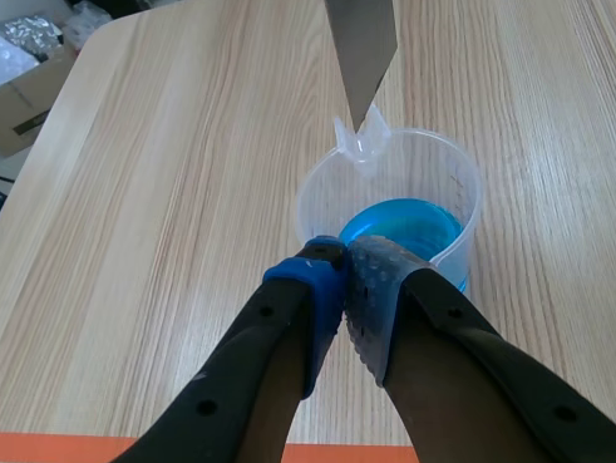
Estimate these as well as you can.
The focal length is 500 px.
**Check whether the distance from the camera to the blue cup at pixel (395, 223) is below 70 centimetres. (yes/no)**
yes

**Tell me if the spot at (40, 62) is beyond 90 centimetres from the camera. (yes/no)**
yes

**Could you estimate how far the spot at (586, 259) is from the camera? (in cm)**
29.1 centimetres

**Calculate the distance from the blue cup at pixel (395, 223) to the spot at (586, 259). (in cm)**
11.3 centimetres

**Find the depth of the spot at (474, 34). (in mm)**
435 millimetres

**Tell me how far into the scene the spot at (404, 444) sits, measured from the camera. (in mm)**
258 millimetres

